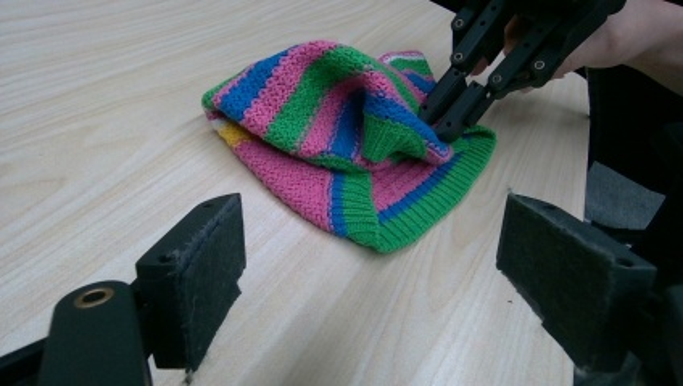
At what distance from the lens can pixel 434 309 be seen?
0.162m

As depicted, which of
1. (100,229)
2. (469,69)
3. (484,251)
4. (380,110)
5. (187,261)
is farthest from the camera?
(469,69)

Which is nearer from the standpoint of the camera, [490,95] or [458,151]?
[490,95]

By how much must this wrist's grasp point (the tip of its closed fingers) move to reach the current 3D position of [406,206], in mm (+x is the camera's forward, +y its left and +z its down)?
(80, -26, 0)

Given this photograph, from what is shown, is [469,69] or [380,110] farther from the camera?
[469,69]

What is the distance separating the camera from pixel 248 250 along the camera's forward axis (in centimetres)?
15.7

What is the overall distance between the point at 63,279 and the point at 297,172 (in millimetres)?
106

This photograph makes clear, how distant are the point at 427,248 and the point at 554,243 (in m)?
0.112

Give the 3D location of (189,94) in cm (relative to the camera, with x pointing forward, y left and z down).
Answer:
(21.4, 9.4, -6.1)

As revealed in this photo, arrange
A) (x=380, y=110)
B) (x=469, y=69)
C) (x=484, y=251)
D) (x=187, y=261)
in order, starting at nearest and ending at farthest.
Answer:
(x=187, y=261), (x=380, y=110), (x=484, y=251), (x=469, y=69)

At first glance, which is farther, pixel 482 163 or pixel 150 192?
pixel 482 163

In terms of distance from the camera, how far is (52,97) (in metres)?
0.184

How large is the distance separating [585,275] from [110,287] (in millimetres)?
90

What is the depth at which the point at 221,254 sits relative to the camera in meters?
0.083

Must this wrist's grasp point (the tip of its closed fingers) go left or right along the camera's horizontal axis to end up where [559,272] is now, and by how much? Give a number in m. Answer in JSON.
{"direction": "right", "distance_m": 0.036}

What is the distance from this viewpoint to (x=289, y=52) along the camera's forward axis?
0.176 meters

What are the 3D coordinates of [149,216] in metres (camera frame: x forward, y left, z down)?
(0.155, 0.086, 0.010)

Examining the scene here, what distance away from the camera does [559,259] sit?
0.072 meters

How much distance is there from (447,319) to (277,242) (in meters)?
0.086

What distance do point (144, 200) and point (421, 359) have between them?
0.462 ft

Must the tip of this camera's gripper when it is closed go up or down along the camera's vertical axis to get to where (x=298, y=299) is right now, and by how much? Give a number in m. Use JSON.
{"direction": "down", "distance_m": 0.038}

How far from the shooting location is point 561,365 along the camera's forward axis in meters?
0.159

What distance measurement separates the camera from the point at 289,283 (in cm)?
15.2

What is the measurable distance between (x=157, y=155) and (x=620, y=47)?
29.0 centimetres

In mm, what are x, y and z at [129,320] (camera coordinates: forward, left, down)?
(57, 35, 21)

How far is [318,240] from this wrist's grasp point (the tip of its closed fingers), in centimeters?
6.2

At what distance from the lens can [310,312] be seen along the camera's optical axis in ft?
0.479
